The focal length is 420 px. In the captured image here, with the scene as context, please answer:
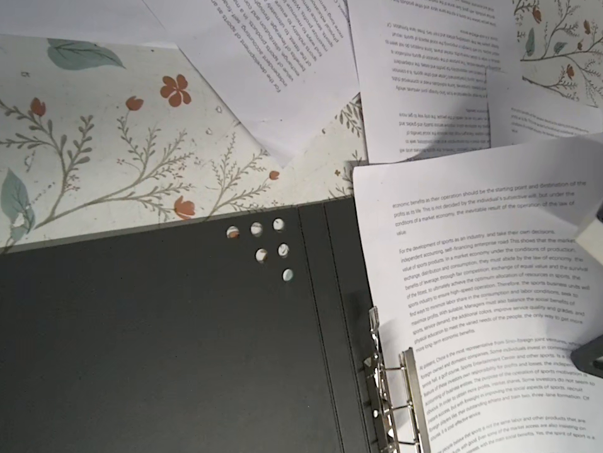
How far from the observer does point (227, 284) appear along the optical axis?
244 mm

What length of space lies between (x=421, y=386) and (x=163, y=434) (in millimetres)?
183

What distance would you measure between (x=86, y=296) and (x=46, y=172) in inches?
2.23

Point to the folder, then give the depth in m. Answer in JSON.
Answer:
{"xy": [28, 399], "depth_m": 0.196}

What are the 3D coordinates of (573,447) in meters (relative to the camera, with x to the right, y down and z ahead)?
(0.228, 0.172, 0.325)

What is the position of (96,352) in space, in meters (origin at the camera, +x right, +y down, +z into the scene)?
(-0.097, 0.057, 0.210)

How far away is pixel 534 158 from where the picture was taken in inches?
11.46

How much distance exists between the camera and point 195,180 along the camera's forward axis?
0.243m

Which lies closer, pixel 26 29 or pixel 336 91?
pixel 26 29

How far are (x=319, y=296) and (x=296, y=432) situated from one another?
0.258 ft

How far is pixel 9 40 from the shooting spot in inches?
8.29

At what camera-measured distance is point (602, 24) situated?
507 millimetres

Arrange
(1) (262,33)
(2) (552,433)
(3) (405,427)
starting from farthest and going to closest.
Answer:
(2) (552,433) > (3) (405,427) > (1) (262,33)

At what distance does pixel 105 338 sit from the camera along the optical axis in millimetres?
212

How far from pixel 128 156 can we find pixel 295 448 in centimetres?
18.3

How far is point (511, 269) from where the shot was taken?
31.4cm

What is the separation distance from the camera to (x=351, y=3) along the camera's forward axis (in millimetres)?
312

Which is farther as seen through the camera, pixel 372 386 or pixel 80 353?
pixel 372 386
